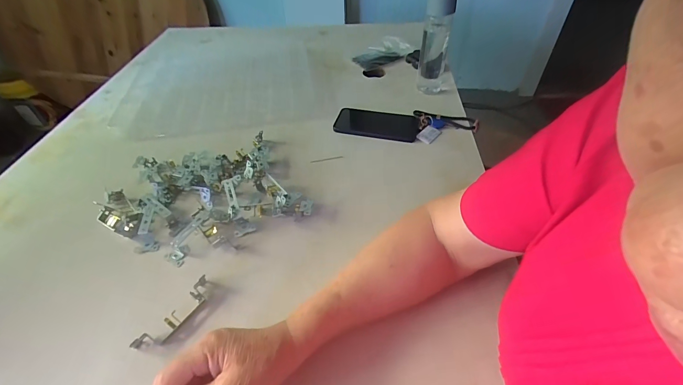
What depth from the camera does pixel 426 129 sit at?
65.0 centimetres

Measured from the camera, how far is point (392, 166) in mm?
596

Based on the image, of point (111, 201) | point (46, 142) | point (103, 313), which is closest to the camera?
point (103, 313)

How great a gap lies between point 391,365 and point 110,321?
1.145ft

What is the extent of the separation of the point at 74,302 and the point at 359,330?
36.8 centimetres

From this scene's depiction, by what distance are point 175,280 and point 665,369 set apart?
1.590 ft

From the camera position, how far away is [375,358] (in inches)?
13.92

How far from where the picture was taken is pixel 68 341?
1.260ft

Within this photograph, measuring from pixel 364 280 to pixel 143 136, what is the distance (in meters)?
0.57

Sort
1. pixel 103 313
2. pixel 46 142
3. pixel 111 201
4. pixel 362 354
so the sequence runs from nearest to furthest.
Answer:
pixel 362 354 < pixel 103 313 < pixel 111 201 < pixel 46 142

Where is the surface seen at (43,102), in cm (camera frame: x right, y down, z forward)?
(-181.9, -55.0, 197.0)

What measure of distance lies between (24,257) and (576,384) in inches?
25.54

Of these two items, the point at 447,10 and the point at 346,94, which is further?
the point at 346,94

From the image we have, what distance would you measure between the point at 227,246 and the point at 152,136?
35.4 cm

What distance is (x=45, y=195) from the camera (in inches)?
21.35

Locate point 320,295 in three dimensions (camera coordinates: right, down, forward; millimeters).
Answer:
(-23, 111, 347)

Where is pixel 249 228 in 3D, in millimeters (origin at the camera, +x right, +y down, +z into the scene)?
(-141, 56, 493)

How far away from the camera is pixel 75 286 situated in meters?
0.43

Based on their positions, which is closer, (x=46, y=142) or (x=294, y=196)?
(x=294, y=196)

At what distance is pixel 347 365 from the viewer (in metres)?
0.35

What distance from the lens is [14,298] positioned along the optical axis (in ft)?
1.35

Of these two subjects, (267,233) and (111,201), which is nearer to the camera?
(267,233)

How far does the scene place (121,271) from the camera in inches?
17.69
